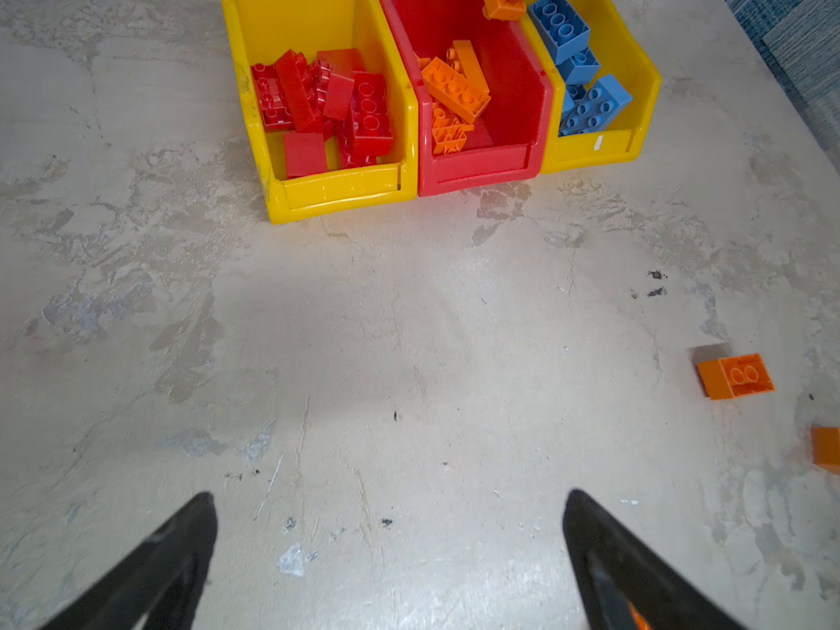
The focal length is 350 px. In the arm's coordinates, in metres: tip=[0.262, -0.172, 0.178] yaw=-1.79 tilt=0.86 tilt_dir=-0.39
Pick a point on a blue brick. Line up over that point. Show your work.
Blue brick: at (606, 99)
Where the gripper would land: (346, 474)
Error right in the picture ≈ 0.217 m
Error up in the picture ≈ 0.294 m
Picture right, in the arm's axes = (cos(yaw), sin(yaw)) = (cos(-1.79), sin(-1.79)) = (-0.217, -0.976)
Picture up, in the arm's axes = (-sin(yaw), cos(yaw)) = (0.976, -0.217)
Move = error right × picture right + error up × picture up = 0.217 × (-0.217, -0.976) + 0.294 × (0.976, -0.217) = (0.240, -0.276) m
New position = tip + move = (0.262, -0.172) + (0.240, -0.276) = (0.502, -0.448) m
Distance to move = √(0.240² + (-0.276)²) = 0.366 m
Lined up already (within 0.02 m)? 0.366 ≥ 0.02, so no
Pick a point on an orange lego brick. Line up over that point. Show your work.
Orange lego brick: at (736, 377)
Where the gripper would land: (346, 474)
Error right in the picture ≈ 0.333 m
Error up in the picture ≈ 0.070 m
Picture right, in the arm's axes = (cos(yaw), sin(yaw)) = (cos(-1.79), sin(-1.79)) = (-0.217, -0.976)
Picture up, in the arm's axes = (-sin(yaw), cos(yaw)) = (0.976, -0.217)
Move = error right × picture right + error up × picture up = 0.333 × (-0.217, -0.976) + 0.070 × (0.976, -0.217) = (-0.004, -0.340) m
New position = tip + move = (0.262, -0.172) + (-0.004, -0.340) = (0.258, -0.512) m
Distance to move = √((-0.004)² + (-0.340)²) = 0.340 m
Lined up already (within 0.02 m)? 0.340 ≥ 0.02, so no
